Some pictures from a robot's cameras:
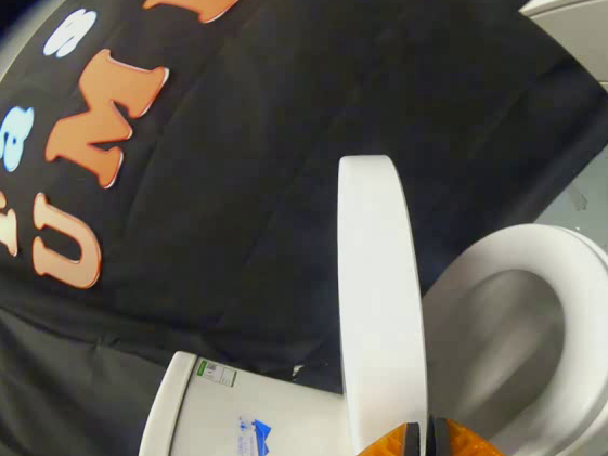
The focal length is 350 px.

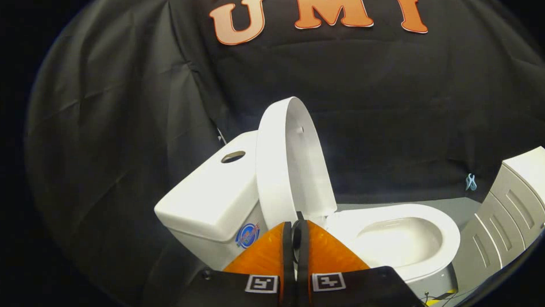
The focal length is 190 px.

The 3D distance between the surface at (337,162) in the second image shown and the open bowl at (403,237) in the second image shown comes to 67.9 centimeters.
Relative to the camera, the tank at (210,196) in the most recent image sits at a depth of 23.8 centimeters.
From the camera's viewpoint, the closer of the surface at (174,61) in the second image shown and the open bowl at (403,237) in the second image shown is the open bowl at (403,237) in the second image shown.
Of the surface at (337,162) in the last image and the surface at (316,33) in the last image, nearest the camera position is the surface at (316,33) in the last image.
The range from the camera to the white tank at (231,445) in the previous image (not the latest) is 40.2 centimeters.
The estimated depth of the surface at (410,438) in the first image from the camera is 10.5 centimeters.
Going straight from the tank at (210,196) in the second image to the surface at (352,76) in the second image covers 88.1 centimeters.
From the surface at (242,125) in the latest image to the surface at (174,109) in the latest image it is 42.1 centimeters.
